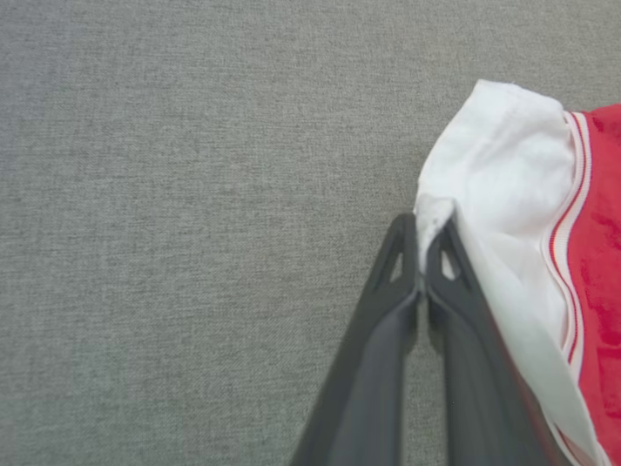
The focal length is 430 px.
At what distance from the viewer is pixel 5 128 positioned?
0.197 metres

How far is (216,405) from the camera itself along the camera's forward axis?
6.57 inches

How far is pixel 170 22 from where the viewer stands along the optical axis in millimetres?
217

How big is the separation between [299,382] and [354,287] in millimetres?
41

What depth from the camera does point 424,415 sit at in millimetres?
166

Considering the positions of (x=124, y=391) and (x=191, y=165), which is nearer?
(x=124, y=391)

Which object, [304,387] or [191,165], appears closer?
[304,387]

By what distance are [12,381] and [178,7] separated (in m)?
0.176

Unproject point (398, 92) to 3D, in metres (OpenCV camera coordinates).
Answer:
(0.044, -0.071, 0.206)

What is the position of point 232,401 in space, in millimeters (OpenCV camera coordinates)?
(-27, 60, 167)

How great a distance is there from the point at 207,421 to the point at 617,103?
0.259 meters

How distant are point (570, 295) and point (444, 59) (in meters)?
0.138

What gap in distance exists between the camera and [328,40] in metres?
0.216

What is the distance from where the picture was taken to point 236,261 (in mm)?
180

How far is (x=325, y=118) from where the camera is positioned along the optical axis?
200mm

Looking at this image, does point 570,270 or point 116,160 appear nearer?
point 570,270

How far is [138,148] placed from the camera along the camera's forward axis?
19.4 centimetres
